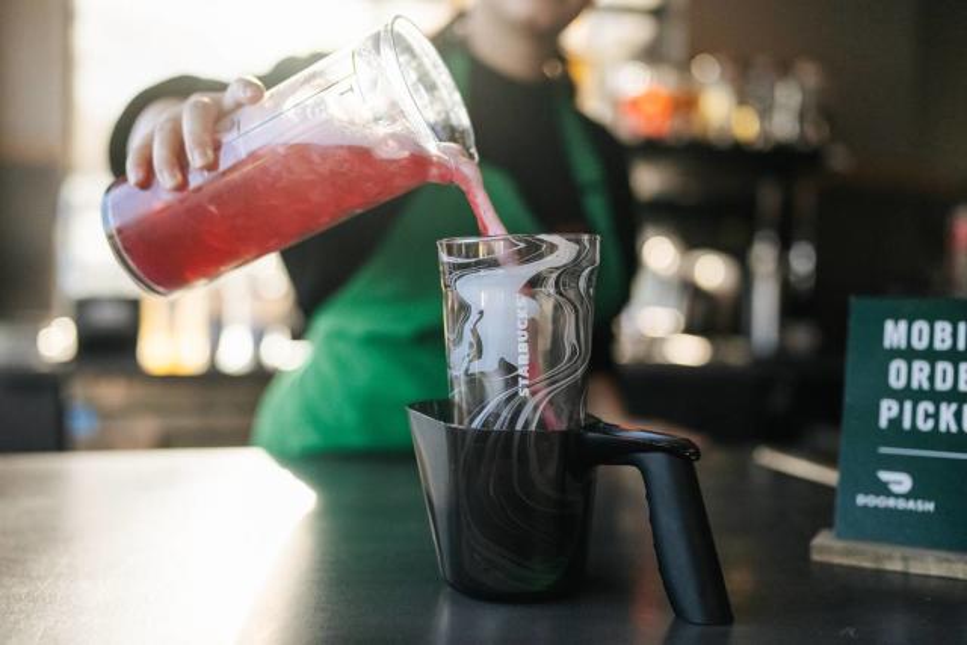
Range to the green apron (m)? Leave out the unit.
1.43
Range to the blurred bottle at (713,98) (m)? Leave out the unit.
3.09
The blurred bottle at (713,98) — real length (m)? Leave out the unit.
0.18
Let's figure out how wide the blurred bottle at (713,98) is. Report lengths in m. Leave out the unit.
0.08
